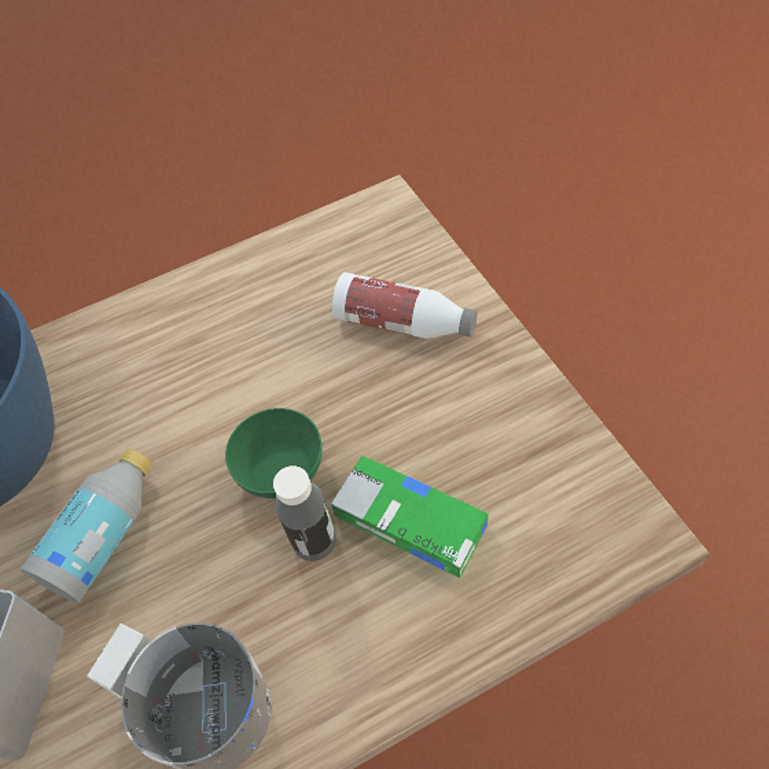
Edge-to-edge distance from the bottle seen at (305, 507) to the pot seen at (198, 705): 10.0 cm
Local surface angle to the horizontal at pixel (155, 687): 86 deg
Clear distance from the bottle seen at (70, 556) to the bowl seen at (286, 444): 8.0 cm
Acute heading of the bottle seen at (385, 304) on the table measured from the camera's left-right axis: 19 deg
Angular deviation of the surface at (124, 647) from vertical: 89 deg
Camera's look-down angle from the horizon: 56 deg
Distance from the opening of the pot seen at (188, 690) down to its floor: 8.1 cm
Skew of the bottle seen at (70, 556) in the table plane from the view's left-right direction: 65 deg
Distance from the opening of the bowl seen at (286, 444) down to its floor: 3.8 cm
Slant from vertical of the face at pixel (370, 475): 90 deg
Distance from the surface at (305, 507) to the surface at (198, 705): 19.7 cm
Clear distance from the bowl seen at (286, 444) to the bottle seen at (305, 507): 1.5 cm
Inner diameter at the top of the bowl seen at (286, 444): 9.2 cm
